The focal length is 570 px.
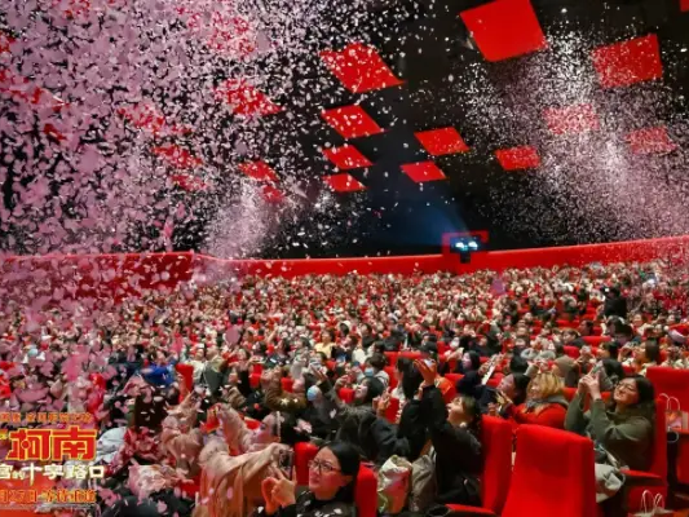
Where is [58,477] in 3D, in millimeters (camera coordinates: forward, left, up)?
(3185, 1598, -1226)

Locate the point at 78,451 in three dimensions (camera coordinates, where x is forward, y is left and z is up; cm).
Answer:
(313, 146, -106)

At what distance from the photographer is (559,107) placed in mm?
8426

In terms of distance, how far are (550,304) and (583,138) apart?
10.3 feet

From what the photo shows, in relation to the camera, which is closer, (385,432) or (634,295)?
(385,432)

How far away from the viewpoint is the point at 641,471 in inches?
105

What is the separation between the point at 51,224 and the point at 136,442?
42.7ft

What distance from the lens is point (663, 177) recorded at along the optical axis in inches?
441

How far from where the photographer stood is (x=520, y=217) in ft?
44.0

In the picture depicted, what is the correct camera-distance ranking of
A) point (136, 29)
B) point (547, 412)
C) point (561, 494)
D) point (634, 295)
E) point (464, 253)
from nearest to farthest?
point (561, 494) → point (547, 412) → point (136, 29) → point (634, 295) → point (464, 253)

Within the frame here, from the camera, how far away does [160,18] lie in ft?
17.4

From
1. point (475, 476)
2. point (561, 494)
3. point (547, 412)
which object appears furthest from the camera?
point (547, 412)

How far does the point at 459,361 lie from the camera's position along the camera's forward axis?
518 cm

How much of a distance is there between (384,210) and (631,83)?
26.5 ft

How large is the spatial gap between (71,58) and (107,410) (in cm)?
442

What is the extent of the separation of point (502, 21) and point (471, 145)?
14.9 feet

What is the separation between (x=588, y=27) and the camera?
605 cm

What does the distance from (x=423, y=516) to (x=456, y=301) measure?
25.3 feet

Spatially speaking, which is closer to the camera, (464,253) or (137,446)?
(137,446)

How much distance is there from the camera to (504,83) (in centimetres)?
751

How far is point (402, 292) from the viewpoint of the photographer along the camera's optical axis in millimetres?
11699

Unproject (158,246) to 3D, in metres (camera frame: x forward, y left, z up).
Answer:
(15.02, 4.91, 0.32)

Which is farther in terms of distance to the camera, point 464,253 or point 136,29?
point 464,253
